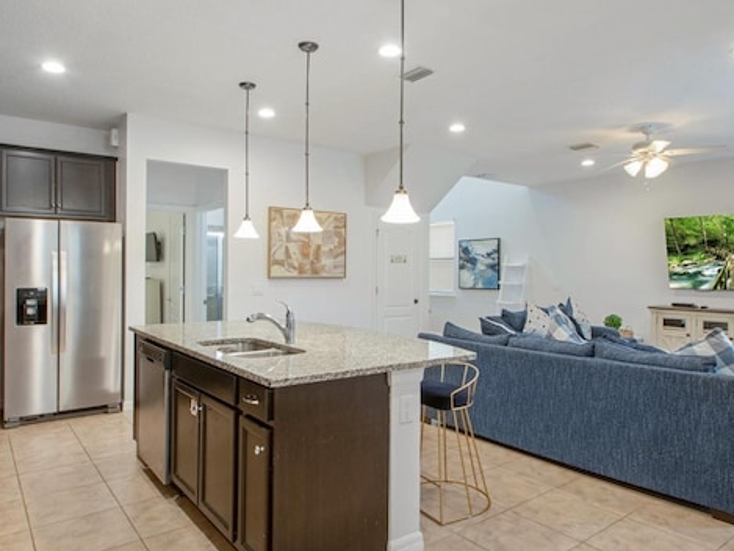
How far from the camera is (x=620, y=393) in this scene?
10.6ft

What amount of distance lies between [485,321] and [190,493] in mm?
2750

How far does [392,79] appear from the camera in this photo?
12.9 feet

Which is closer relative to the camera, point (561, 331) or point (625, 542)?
point (625, 542)

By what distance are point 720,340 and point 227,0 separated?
3.38 metres

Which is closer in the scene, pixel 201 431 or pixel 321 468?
pixel 321 468

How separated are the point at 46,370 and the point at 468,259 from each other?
6.69m

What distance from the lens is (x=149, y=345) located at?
335cm

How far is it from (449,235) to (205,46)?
6.94 meters

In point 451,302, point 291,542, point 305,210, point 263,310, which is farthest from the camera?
point 451,302

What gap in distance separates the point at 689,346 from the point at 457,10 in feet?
7.96

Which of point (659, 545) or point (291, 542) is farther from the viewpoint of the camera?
point (659, 545)

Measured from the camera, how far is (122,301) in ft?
16.0

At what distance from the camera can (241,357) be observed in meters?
2.56

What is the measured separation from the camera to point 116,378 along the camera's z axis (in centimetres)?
481

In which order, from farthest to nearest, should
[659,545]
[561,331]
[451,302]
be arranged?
[451,302]
[561,331]
[659,545]

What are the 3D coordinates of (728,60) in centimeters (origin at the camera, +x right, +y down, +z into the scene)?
(242, -144, 356)

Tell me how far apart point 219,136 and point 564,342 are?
3.80 meters

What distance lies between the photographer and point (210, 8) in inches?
114

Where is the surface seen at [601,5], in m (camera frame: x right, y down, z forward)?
(1.27, -1.46, 2.87)

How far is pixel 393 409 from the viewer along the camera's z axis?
8.01 feet

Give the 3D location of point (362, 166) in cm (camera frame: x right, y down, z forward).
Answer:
(-6, -134, 653)

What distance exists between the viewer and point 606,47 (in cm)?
339
